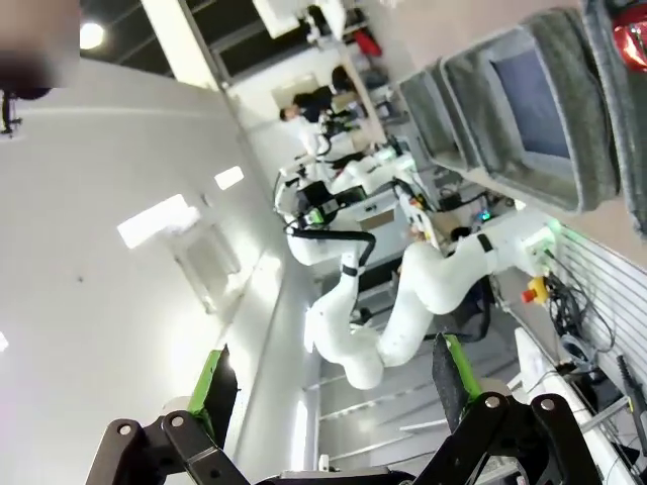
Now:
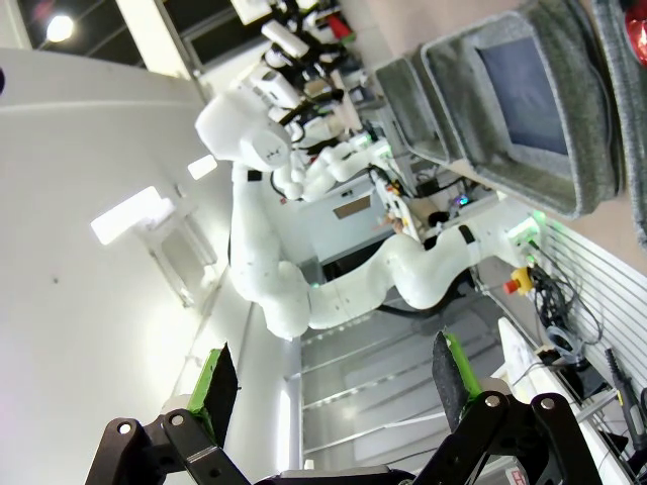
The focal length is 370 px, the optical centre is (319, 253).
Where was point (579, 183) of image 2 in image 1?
[580, 181]
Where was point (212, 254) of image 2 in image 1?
[236, 263]
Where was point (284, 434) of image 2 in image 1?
[300, 444]
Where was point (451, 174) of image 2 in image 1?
[473, 188]
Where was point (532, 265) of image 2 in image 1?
[547, 273]
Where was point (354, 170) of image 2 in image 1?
[378, 183]
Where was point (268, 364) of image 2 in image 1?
[287, 374]
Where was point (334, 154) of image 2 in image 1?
[358, 167]
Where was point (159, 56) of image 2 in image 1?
[187, 66]
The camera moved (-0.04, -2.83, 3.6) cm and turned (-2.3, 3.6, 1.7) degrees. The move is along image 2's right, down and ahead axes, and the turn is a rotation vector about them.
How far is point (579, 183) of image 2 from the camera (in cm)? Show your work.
Match in image 1: (580, 181)
Lens distortion: too large to triangulate
Depth ≈ 28.7 cm
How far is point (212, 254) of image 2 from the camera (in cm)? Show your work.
Match in image 1: (236, 263)
Lens distortion: small
Corrected for the turn = (236, 263) rotated by (2.3, -3.6, -1.7) degrees = (211, 251)
Parallax in y = 251 - 254 = -3 px, too small to triangulate
Depth ≈ 341.5 cm
